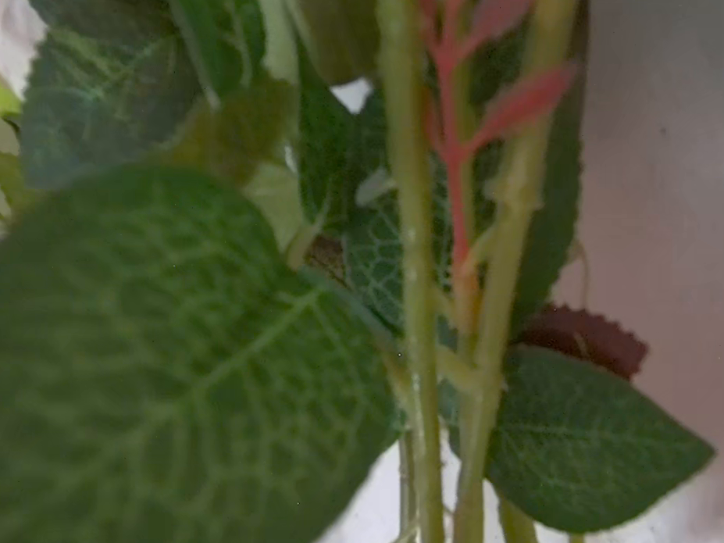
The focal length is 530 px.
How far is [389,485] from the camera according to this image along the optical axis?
143 millimetres

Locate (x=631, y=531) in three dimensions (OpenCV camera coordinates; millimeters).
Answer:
(57, 51, 100)

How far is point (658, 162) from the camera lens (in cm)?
9.1

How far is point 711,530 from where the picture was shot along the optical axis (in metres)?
0.089

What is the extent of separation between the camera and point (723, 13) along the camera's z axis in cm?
8.2

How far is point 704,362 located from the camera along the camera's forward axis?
88 millimetres

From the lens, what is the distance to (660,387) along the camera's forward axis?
94 mm

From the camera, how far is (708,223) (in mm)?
86

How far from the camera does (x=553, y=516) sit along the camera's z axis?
0.269 ft

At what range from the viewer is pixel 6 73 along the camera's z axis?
0.159 metres

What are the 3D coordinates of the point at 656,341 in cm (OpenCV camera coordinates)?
(5.7, 1.3, 9.3)
